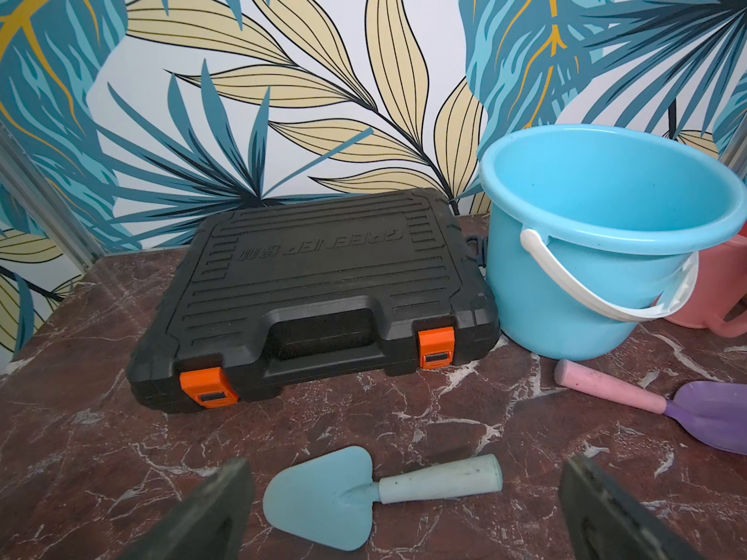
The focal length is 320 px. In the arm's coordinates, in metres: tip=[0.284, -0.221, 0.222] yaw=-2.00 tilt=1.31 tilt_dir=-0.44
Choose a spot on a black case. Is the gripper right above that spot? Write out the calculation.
Black case: at (306, 290)
Where the gripper would land: below the image
Offset right in the image ≈ -0.106 m
Offset up in the image ≈ 0.224 m
Image right, in the arm's axes = (cos(yaw), sin(yaw)) = (cos(-2.00), sin(-2.00)) = (-0.416, -0.909)
Image up, in the arm's axes = (-sin(yaw), cos(yaw)) = (0.909, -0.416)
Move = offset right × image right + offset up × image up = -0.106 × (-0.416, -0.909) + 0.224 × (0.909, -0.416) = (0.248, 0.003) m
New position = tip + move = (0.284, -0.221) + (0.248, 0.003) = (0.532, -0.218) m
Distance to move = √(0.248² + 0.003²) = 0.248 m
Lined up (within 0.02 m)? 0.248 ≥ 0.02, so no
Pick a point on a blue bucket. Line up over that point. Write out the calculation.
Blue bucket: at (612, 202)
Where the gripper would land: below the image
Offset right in the image ≈ 0.251 m
Offset up in the image ≈ 0.313 m
Image right, in the arm's axes = (cos(yaw), sin(yaw)) = (cos(-2.00), sin(-2.00)) = (-0.416, -0.909)
Image up, in the arm's axes = (-sin(yaw), cos(yaw)) = (0.909, -0.416)
Move = offset right × image right + offset up × image up = 0.251 × (-0.416, -0.909) + 0.313 × (0.909, -0.416) = (0.180, -0.358) m
New position = tip + move = (0.284, -0.221) + (0.180, -0.358) = (0.464, -0.579) m
Distance to move = √(0.180² + (-0.358)²) = 0.401 m
Lined up before the move (within 0.02 m)? 0.401 ≥ 0.02, so no
